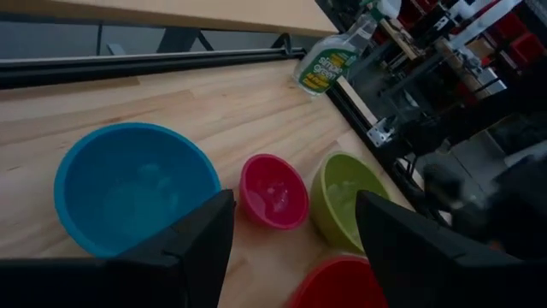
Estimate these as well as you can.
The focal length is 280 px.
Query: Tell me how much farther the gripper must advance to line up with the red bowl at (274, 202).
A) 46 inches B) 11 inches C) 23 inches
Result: B)
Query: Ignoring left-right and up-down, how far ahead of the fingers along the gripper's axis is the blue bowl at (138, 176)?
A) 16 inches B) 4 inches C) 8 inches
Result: C)
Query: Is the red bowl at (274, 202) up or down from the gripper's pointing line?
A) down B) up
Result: A)
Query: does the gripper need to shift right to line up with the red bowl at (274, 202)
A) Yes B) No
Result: B)
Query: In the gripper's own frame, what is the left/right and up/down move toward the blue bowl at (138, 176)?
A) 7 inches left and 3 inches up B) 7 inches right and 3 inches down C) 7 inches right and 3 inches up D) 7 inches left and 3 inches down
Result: D)
